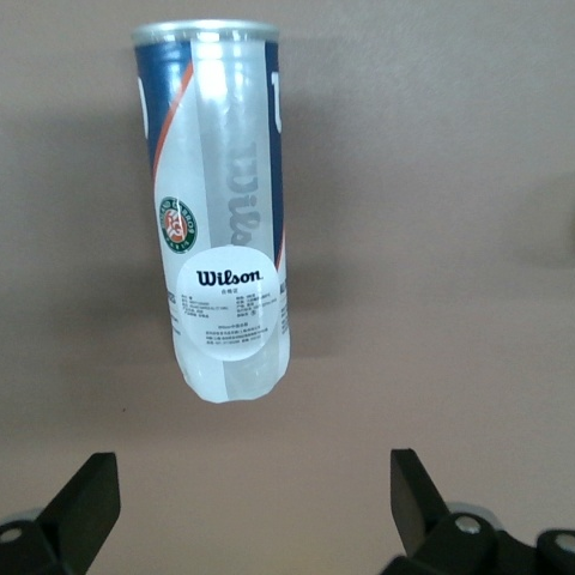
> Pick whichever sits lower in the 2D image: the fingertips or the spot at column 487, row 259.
In the 2D image, the fingertips appear lower than the spot at column 487, row 259.
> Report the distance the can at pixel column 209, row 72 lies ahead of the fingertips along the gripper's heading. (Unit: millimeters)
The can at pixel column 209, row 72 is 72 millimeters ahead.
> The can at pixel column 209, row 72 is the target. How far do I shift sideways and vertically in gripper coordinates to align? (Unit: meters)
Move the gripper 0.025 meters to the left and 0.155 meters up.
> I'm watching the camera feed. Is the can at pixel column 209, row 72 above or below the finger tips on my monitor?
In the camera image, the can at pixel column 209, row 72 is above the finger tips.
